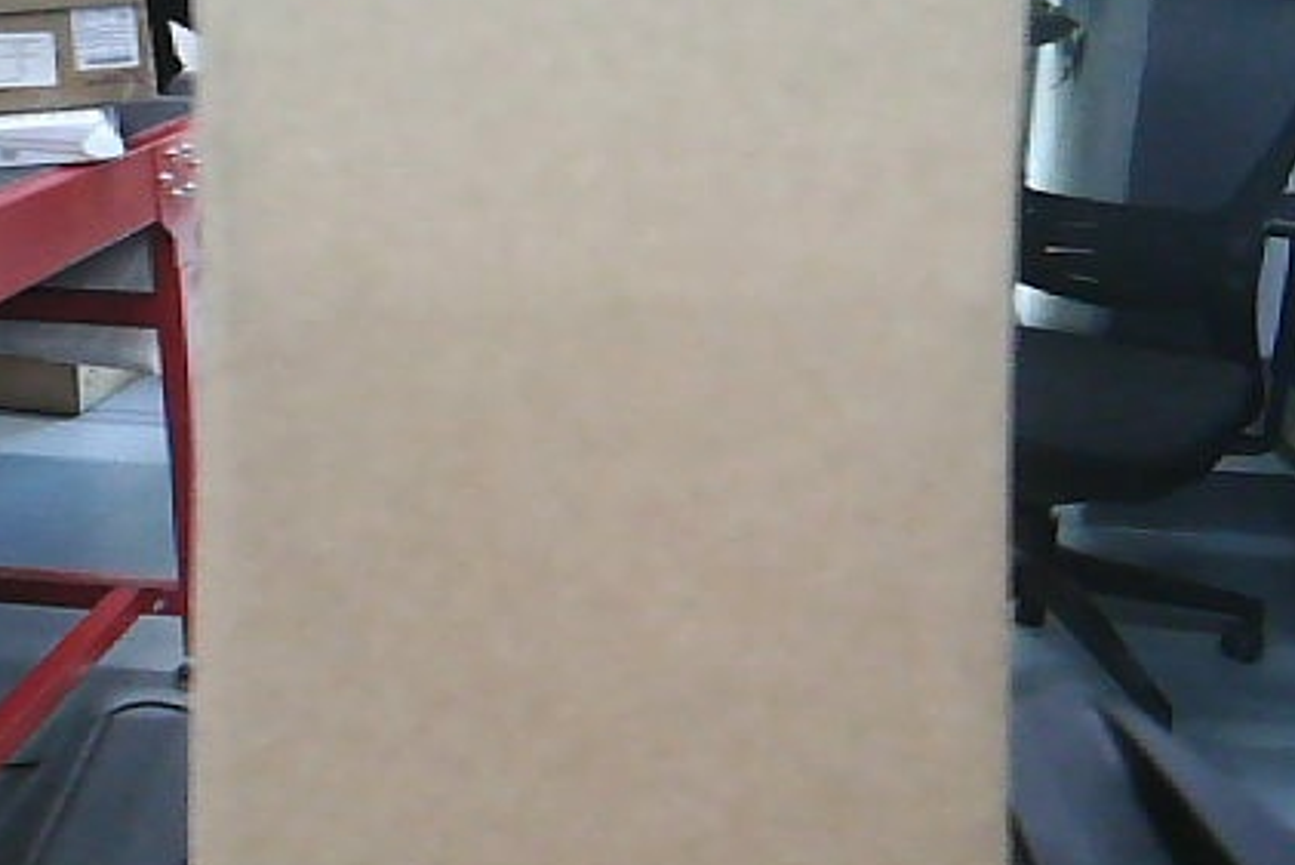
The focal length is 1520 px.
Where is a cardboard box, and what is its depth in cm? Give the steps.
Location: (598, 321)
Edge pixels: (207, 443), (1004, 443)
Apparent span = 1004 - 207 = 797 px
Physical span ~ 4.4 cm
Depth = focal length * physical span / apparent span = 1520 * 4.4 / 797 = 8.4 cm
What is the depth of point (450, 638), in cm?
8.4
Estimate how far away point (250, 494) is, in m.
0.083
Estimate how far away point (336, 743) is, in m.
0.084
